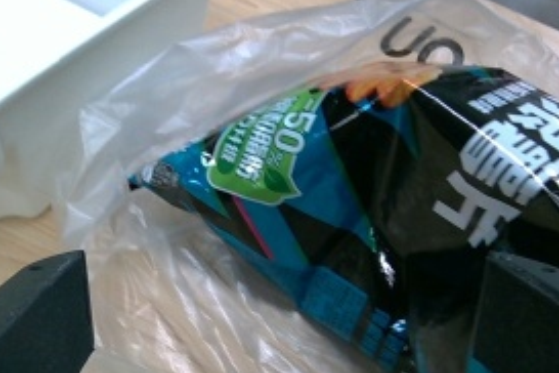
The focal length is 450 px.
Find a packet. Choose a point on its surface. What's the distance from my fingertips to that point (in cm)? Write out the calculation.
Where the fingertips would meet: at (278, 267), depth: about 11.2 cm
Packet: at (410, 167), depth: about 14.5 cm
Forward = object depth - fingertip depth = 14.5 - 11.2 = 3.3 cm
Right of the fingertips: about 4.6 cm
Down from the fingertips: about -3.1 cm
Total distance = sqrt(forward^2 + right^2 + down^2) = sqrt(3.3^2 + 4.6^2 + (-3.1)^2) = 6.5 cm
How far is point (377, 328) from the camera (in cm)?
17.5
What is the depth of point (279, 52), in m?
0.198
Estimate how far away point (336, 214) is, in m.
0.169
